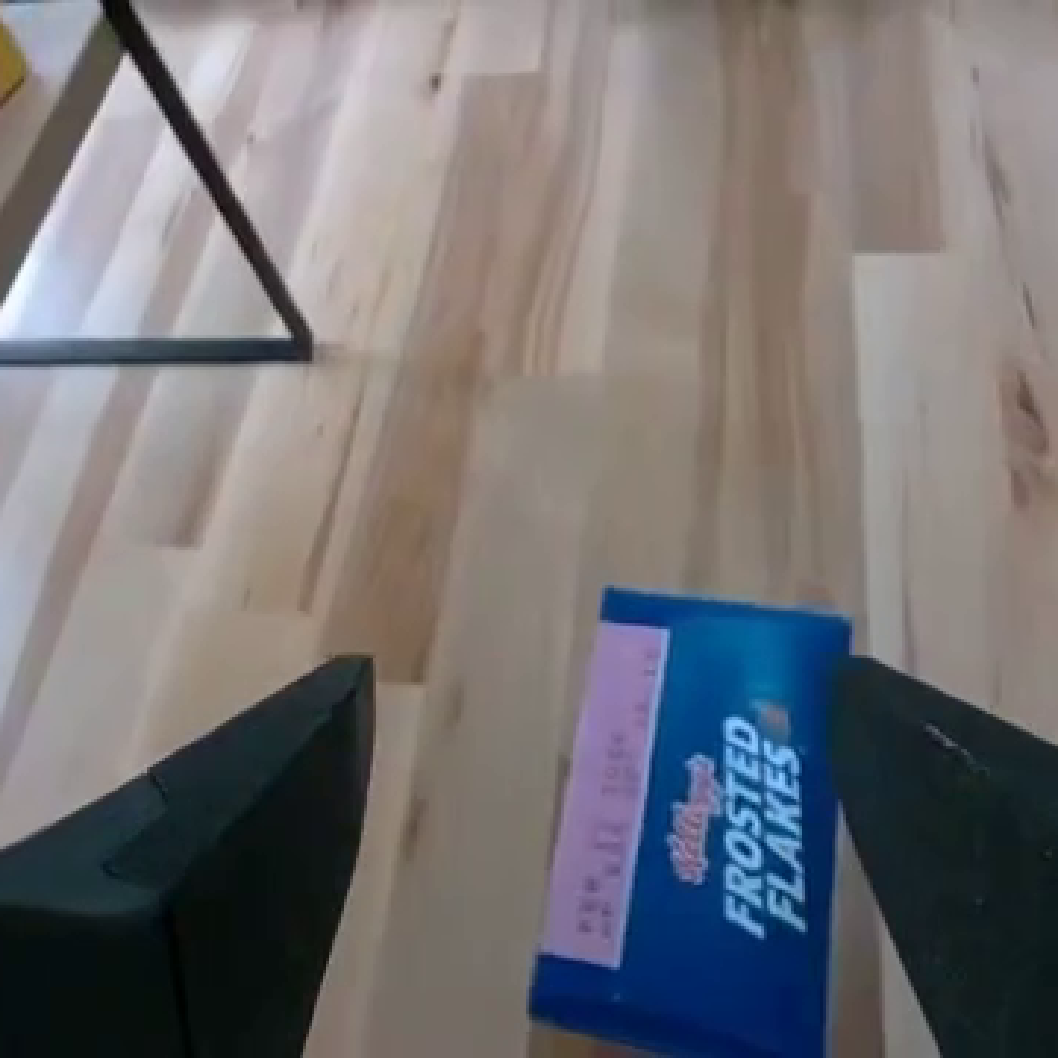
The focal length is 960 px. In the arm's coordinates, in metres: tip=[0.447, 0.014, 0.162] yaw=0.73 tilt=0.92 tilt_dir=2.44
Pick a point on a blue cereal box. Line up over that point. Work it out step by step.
Blue cereal box: pixel (680, 968)
Spot straight below the gripper: (648, 814)
Offset right in the picture ≈ 0.003 m
Offset up in the picture ≈ -0.023 m
Picture right, in the arm's axes = (cos(yaw), sin(yaw)) = (cos(0.73), sin(0.73)) = (0.745, 0.667)
Picture up, in the arm's axes = (-sin(yaw), cos(yaw)) = (-0.667, 0.745)
Move = offset right × picture right + offset up × picture up = 0.003 × (0.745, 0.667) + (-0.023) × (-0.667, 0.745) = (0.018, -0.015) m
New position = tip + move = (0.447, 0.014) + (0.018, -0.015) = (0.465, -0.001) m
Length of the move = √(0.018² + (-0.015)²) = 0.023 m
Lined up already (within 0.02 m)? 0.023 ≥ 0.02, so no
